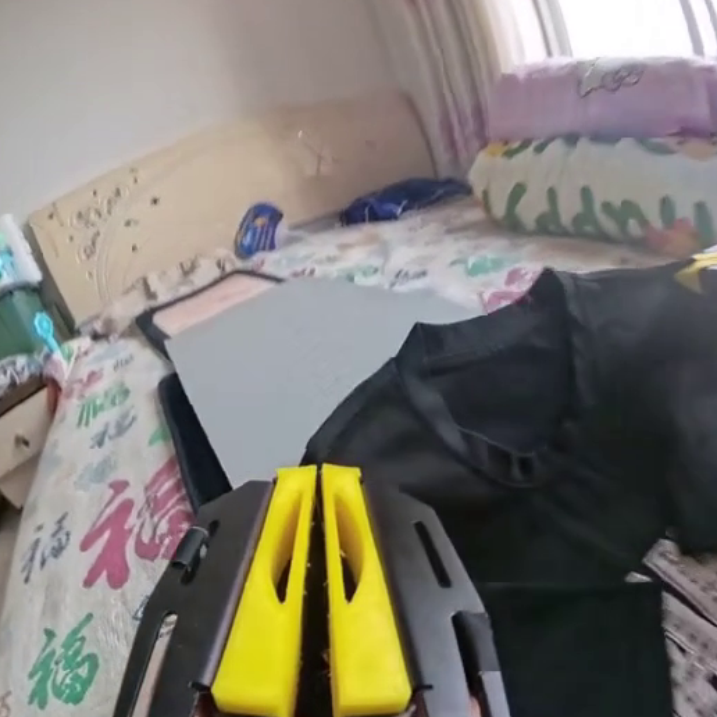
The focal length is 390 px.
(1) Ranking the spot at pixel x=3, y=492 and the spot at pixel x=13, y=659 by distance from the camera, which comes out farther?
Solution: spot at pixel x=3, y=492
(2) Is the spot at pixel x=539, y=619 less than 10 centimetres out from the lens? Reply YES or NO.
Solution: NO
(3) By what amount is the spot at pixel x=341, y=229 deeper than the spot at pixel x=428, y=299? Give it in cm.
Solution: 110.9
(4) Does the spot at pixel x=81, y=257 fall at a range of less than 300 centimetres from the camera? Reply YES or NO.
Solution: YES
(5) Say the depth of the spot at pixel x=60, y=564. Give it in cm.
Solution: 40.3
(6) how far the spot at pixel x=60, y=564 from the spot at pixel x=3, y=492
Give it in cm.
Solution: 141.9
